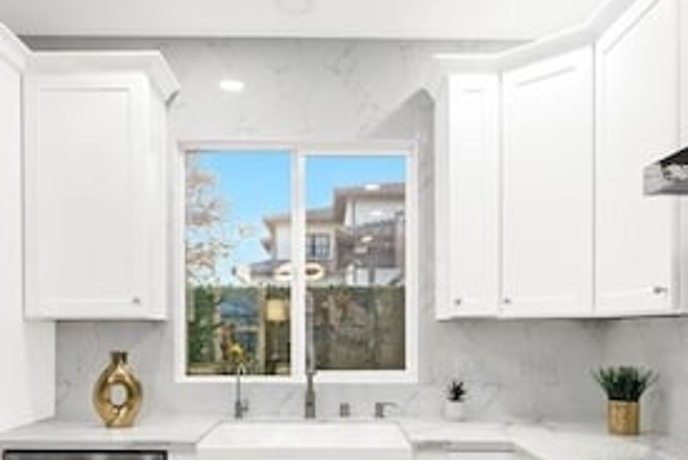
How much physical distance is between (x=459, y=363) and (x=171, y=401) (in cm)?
141

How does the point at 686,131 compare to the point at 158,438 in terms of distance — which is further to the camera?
the point at 158,438

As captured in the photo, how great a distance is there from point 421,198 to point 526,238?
2.64 feet

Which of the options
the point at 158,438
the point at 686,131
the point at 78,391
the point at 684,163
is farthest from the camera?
the point at 78,391

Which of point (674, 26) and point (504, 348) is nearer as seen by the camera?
point (674, 26)

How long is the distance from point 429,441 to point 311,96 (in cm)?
181

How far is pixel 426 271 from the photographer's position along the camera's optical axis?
3726mm

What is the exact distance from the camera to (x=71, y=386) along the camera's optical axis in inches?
141

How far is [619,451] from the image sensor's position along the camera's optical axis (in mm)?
2606

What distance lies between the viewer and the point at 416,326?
3697 millimetres

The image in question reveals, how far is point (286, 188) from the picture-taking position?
3.88 metres

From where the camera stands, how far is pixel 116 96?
3.38m

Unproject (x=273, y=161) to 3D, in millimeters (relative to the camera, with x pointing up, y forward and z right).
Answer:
(329, 3902, -353)

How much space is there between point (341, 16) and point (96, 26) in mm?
1147

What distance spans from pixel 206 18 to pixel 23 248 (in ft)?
4.31

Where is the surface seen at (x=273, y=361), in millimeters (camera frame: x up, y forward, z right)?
(-667, 3742, -351)

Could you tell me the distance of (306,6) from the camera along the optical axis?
3.45m

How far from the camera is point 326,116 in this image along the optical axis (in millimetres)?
3815

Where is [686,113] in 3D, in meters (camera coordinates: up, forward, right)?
(0.33, 2.31, 1.01)

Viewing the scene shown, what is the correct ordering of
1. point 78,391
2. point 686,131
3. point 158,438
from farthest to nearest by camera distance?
1. point 78,391
2. point 158,438
3. point 686,131

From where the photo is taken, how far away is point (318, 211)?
387cm

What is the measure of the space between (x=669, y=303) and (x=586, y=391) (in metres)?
1.45
